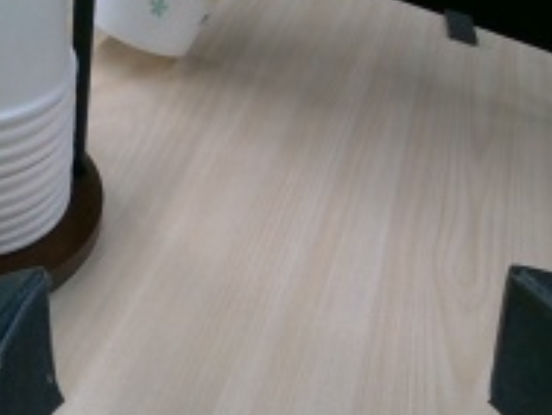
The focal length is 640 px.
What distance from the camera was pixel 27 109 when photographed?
0.551 ft

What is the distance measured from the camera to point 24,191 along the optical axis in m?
0.184

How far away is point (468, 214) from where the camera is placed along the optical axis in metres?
0.306

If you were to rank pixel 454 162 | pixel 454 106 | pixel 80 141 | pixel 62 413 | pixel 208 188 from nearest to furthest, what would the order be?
pixel 62 413 < pixel 80 141 < pixel 208 188 < pixel 454 162 < pixel 454 106

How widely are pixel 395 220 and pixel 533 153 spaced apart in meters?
0.129

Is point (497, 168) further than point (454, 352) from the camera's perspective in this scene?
Yes

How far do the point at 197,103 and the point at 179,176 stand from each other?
60mm

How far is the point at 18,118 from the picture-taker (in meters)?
0.167

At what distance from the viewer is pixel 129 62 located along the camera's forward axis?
32.5 centimetres

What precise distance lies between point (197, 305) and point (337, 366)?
0.170 feet

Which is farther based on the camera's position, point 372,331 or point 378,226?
point 378,226

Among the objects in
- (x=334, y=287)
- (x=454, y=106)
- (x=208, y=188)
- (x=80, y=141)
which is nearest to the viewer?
(x=80, y=141)

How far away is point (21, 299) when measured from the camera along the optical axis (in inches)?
3.37

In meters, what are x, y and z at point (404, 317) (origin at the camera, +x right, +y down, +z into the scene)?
(0.048, 0.042, 0.241)

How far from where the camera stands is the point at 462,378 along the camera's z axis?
22.6cm

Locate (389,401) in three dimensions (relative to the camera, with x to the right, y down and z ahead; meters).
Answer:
(0.037, 0.064, 0.208)

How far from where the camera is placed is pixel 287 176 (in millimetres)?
289

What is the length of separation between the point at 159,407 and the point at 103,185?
0.335 ft

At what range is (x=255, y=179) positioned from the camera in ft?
0.917

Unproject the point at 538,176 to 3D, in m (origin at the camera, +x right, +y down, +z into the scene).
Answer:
(0.138, -0.015, 0.352)

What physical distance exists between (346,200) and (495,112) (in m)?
0.156

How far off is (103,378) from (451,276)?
151mm

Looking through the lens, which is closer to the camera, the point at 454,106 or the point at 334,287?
the point at 334,287
